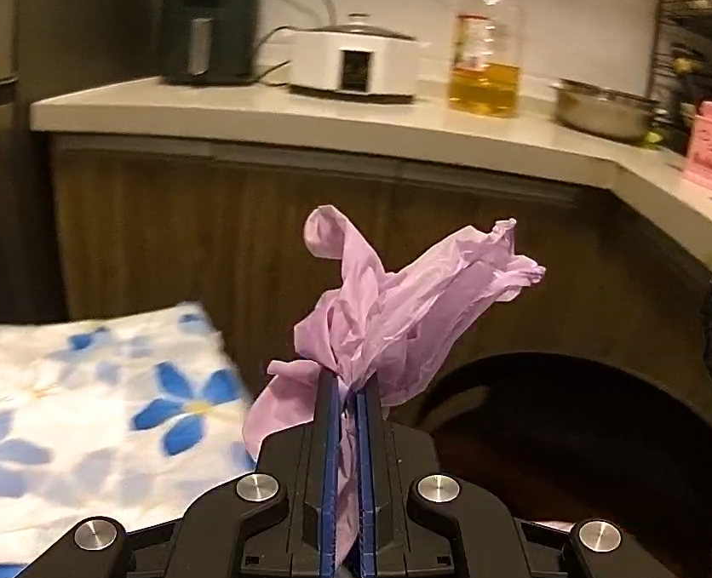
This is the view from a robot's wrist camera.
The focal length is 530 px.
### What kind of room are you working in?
I'm in a kitchen with a pale countertop above wood-look cabinets.

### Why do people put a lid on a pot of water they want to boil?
A lid keeps the heat in, so the water boils sooner.

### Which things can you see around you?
Purple plastic bag, flowered cloth, white cooker, bottle of yellow oil, metal pot, dark round bin

### I need to know if the oil bottle at (483,60) is closer than 30 inches to the camera. Yes or no?
No

### Give me the direct distance from the oil bottle at (483,60) to the crumpled purple plastic bag at (398,299). Measure in inches.
39.6 inches

### Find the depth of the dark round trash bin at (679,426). Measure in inches.
12.1 inches

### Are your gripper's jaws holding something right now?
Yes, something is pinched between my jaws.

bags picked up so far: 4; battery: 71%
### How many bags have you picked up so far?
I have picked up 4 bags so far.

